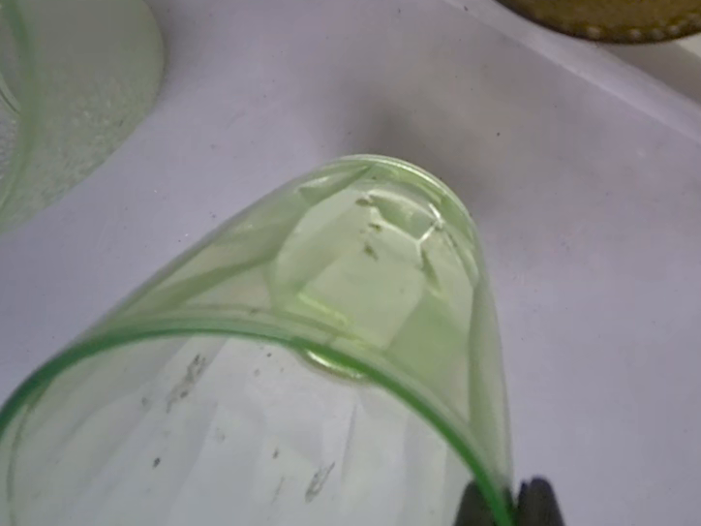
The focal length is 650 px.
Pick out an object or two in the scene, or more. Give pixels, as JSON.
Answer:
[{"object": "bright green glass", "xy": [233, 451]}]

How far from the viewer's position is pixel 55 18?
5.16 inches

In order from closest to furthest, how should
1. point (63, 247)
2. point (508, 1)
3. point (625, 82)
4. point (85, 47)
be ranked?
point (508, 1)
point (85, 47)
point (625, 82)
point (63, 247)

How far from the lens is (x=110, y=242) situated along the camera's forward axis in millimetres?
219

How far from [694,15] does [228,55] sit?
13.8cm

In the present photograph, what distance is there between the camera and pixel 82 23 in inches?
5.58

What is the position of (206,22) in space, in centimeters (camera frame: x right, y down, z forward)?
(-3.9, -6.5, 19.3)

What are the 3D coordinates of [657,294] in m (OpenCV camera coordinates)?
(0.098, 0.011, 0.197)

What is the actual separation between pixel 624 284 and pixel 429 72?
0.088 meters

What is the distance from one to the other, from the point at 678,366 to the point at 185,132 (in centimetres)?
16.8

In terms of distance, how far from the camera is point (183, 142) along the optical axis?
0.205 metres

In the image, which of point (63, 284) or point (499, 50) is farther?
point (63, 284)

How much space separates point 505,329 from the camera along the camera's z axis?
20.9 centimetres

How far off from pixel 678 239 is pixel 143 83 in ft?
0.521

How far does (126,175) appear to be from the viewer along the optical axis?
21.1cm

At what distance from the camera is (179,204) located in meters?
0.212

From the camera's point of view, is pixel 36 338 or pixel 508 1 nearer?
pixel 508 1

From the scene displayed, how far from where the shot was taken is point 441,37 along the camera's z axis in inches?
7.20
